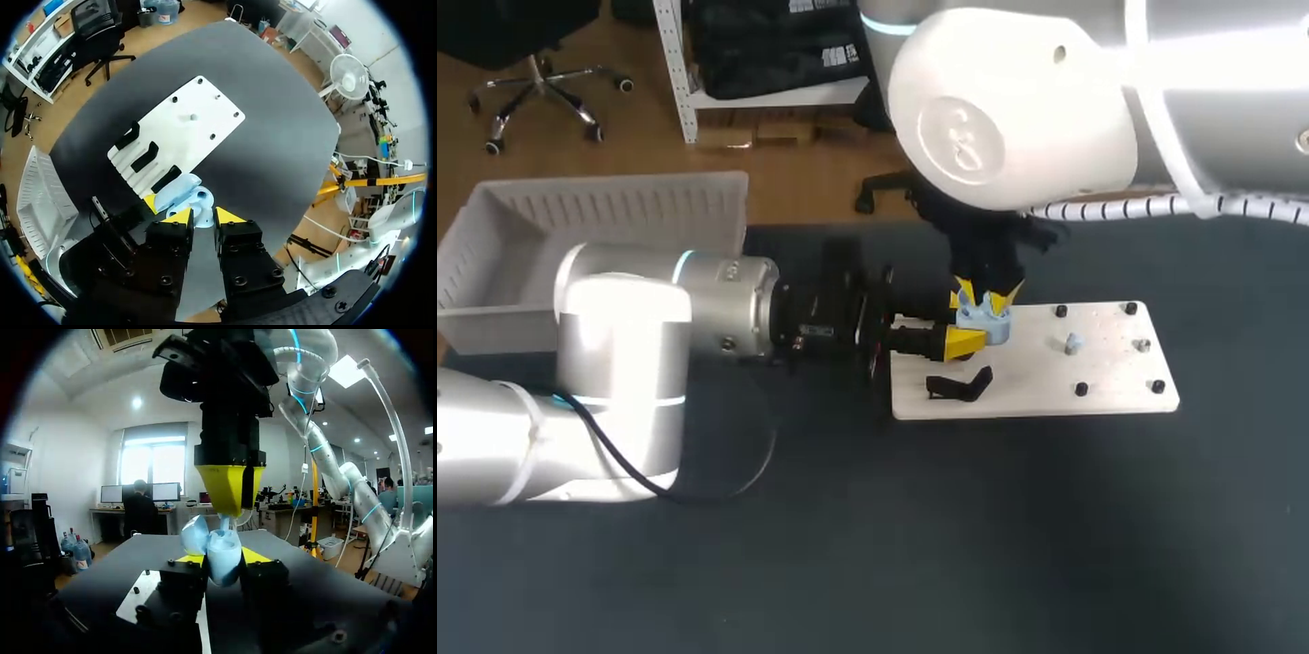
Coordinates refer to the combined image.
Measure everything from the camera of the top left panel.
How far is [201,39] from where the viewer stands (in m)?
0.352

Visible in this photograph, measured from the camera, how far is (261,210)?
12.28 inches

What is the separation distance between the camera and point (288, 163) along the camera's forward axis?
0.340 meters

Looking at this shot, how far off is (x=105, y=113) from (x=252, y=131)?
1.220 ft

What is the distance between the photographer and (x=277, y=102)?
36.0 cm

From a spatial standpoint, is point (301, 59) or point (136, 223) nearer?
point (136, 223)

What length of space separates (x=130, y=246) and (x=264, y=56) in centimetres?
60.3

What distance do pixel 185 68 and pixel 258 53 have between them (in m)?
0.277

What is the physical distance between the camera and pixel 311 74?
152.0cm

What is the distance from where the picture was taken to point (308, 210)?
1.122 metres

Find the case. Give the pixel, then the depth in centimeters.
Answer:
(177, 189), 11.8 centimeters

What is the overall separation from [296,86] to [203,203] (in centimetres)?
50.3

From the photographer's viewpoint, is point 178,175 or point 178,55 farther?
point 178,55

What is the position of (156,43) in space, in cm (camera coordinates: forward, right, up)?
(112.8, -57.3, 127.1)

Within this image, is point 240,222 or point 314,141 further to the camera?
point 314,141

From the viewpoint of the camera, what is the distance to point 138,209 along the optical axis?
124mm

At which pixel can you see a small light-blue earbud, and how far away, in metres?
[202,202], 0.124 metres

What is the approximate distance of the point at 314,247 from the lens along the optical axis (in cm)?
54.3

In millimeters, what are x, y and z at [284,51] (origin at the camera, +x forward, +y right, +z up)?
(1470, 1124, 1594)
